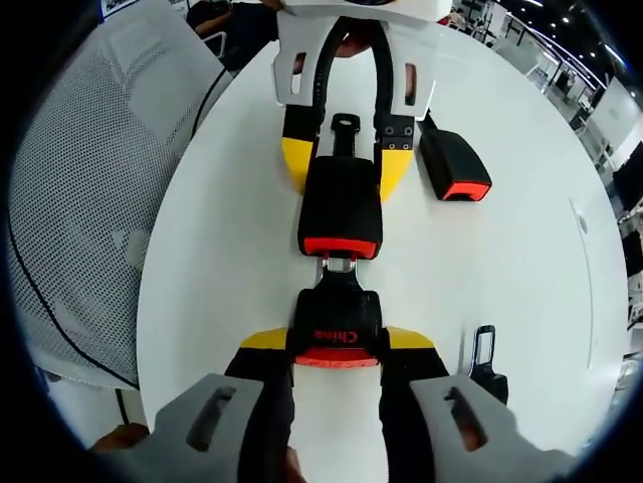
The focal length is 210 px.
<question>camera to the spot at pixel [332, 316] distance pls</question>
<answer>Around 11.2 cm.</answer>
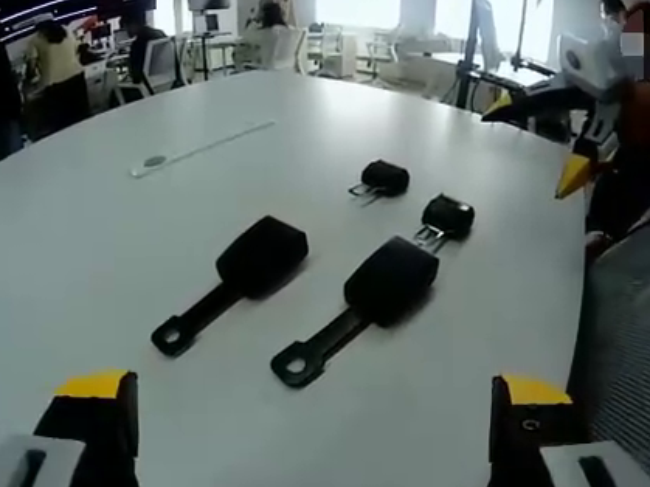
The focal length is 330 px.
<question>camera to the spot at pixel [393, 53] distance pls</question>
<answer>Around 391.2 cm.</answer>
